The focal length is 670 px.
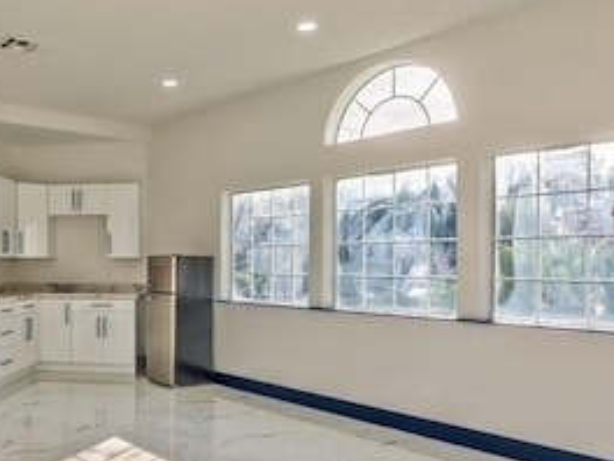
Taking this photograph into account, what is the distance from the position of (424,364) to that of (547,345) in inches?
34.6

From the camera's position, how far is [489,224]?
4698 millimetres

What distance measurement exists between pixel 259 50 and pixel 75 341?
11.6ft

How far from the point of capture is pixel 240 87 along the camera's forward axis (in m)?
6.08

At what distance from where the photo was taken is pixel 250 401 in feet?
19.1

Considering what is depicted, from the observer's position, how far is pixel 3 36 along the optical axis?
4.46m

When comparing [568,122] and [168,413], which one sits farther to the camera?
[168,413]

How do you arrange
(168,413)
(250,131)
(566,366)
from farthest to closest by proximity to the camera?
(250,131)
(168,413)
(566,366)

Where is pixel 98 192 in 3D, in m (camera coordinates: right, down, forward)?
(-2.31, -0.42, 7.13)

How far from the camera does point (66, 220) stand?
7.40m

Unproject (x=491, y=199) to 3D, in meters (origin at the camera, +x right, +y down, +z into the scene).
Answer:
(1.16, -0.19, 4.70)

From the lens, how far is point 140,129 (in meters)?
7.35

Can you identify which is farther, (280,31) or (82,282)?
(82,282)

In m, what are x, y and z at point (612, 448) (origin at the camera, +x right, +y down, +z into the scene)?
(1.64, 1.22, 4.02)

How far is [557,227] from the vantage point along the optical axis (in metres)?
4.43

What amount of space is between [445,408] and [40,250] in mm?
4560

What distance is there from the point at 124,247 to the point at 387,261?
3.16 m

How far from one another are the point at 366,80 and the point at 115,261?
3.55 metres

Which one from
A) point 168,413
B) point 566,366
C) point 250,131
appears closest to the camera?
point 566,366

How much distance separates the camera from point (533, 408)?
14.3ft

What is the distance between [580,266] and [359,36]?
207 centimetres

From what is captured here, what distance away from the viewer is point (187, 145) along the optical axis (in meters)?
6.93

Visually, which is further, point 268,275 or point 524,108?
point 268,275
